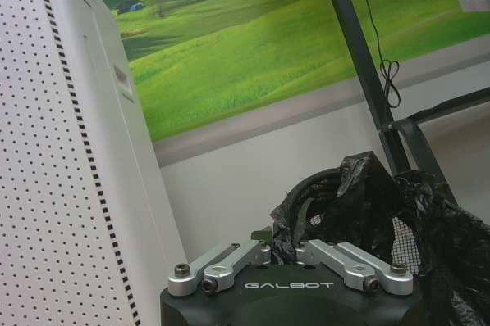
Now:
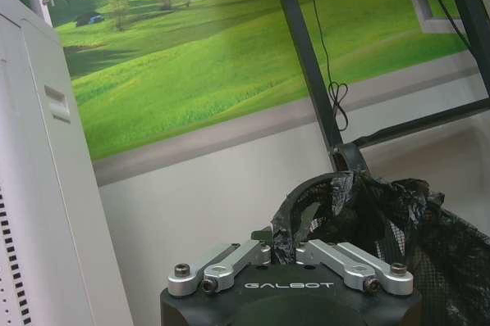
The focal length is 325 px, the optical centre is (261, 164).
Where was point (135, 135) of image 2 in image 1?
[180, 120]
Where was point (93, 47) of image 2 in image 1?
[135, 34]
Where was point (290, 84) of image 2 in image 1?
[335, 65]
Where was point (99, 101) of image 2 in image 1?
[143, 88]
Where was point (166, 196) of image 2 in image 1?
[213, 180]
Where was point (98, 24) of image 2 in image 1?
[139, 12]
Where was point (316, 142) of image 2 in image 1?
[360, 122]
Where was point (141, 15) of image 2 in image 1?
[182, 1]
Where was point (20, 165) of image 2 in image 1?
[109, 138]
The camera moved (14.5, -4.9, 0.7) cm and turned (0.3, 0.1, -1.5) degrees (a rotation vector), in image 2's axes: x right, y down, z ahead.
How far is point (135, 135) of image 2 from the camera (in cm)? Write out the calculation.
Same point in image 1: (180, 120)
Lens distortion: small
Without the rotation = (180, 120) rotated by (-0.3, -0.1, 1.5) degrees = (181, 120)
Shift in x = 181 - 135 = 46 px
Pixels from centre = 181 - 261 = -80 px
Depth = (focal length · move right - pixels from centre · move ahead) / shift = (325 · 14.5 - (-80) · 0.7) / 46 = (4712.5 - (-56)) / 46 = 4768.5 / 46 = 103.7 cm
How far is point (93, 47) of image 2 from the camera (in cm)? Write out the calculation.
Same point in image 1: (135, 34)
Lens distortion: small
Without the rotation = (135, 34) rotated by (-0.3, -0.1, 1.5) degrees = (138, 33)
Shift in x = 138 - 93 = 45 px
Pixels from centre = 138 - 261 = -123 px
Depth = (focal length · move right - pixels from centre · move ahead) / shift = (325 · 14.5 - (-123) · 0.7) / 45 = (4712.5 - (-86.1)) / 45 = 4798.6 / 45 = 106.6 cm
